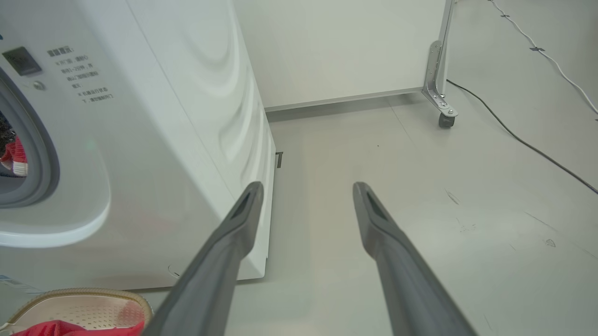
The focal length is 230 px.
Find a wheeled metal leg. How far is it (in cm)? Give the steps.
Location: (430, 92)
Endpoints: (428, 54), (445, 127)
Span in pixels = sqrt((445 - 428)^2 + (127 - 54)^2) = 75 px
True span ≈ 26.4 cm
Depth = focal length * true span / span in pixels = 230 * 26.4 / 75 = 81.0 cm
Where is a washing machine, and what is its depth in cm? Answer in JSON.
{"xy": [131, 108], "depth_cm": 20.5}
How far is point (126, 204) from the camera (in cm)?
29.6
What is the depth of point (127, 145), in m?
0.23
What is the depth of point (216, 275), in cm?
6.6
